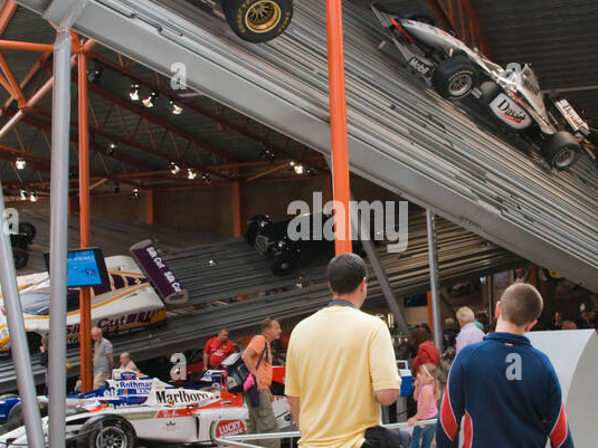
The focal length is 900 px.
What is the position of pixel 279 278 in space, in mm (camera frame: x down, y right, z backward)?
(1304, -428, -21187)

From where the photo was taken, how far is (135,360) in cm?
1933

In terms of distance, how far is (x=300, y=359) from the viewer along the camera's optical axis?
384cm

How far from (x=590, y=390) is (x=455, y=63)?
11461 millimetres

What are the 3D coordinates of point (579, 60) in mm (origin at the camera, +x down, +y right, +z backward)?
(-4231, 7316, -23320)

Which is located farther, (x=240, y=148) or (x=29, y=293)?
(x=240, y=148)

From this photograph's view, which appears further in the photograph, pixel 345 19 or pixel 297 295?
pixel 297 295

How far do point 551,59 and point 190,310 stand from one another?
1143 centimetres

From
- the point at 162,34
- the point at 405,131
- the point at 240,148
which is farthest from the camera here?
the point at 240,148

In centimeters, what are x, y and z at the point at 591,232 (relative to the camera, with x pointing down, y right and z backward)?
(16, 520, -1571)

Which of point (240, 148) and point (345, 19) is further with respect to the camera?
point (240, 148)

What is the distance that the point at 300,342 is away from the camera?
3867 mm

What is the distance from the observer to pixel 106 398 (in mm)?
11433

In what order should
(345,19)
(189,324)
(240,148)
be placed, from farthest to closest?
1. (240,148)
2. (189,324)
3. (345,19)

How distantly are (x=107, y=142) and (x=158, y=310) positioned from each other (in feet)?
52.6

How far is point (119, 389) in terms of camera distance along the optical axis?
37.5 ft

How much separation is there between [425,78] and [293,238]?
644 centimetres

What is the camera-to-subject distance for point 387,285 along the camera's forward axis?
16.0 metres

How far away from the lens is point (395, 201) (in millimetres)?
28008

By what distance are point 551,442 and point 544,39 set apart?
20.2 metres

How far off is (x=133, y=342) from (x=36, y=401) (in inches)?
438

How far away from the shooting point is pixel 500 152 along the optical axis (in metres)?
15.8

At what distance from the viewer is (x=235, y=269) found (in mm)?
21696
